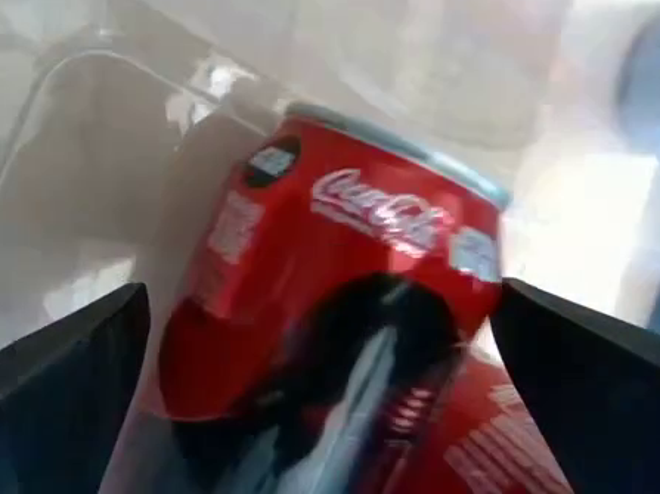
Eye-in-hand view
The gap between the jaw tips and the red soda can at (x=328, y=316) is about 2.8 cm.
